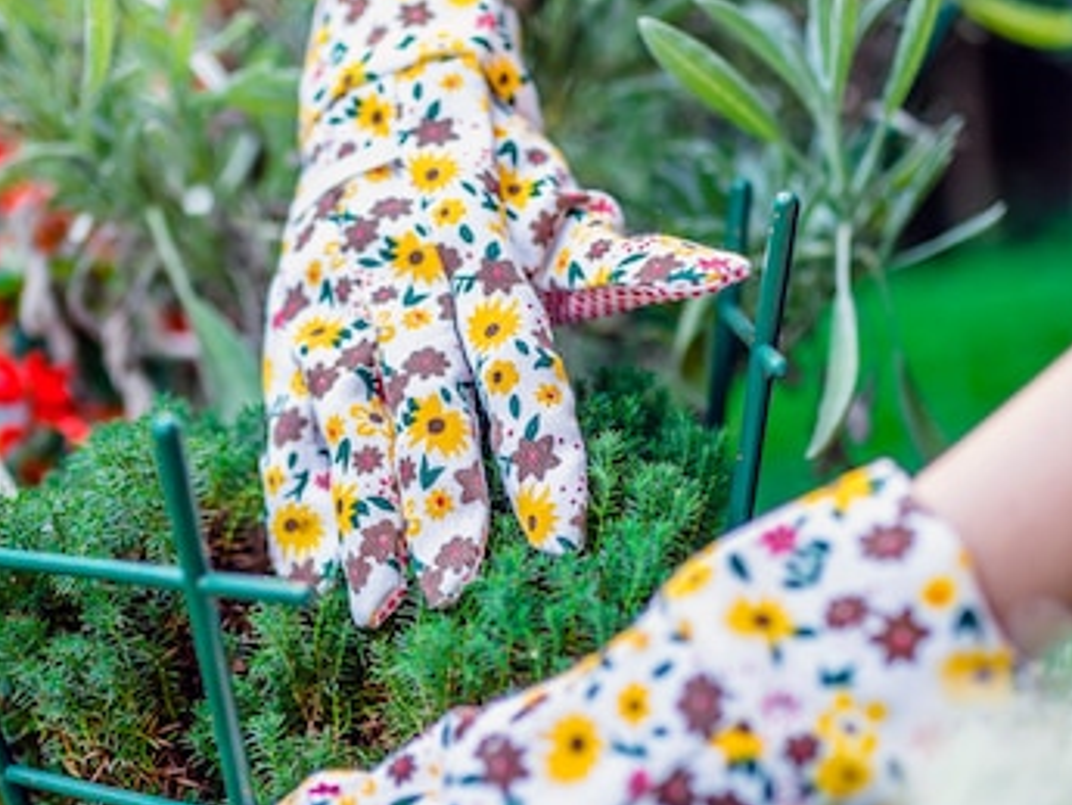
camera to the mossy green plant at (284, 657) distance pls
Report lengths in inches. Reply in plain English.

I'd estimate 31.3 inches.

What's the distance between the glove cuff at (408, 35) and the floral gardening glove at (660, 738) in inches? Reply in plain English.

Estimated: 13.3 inches.

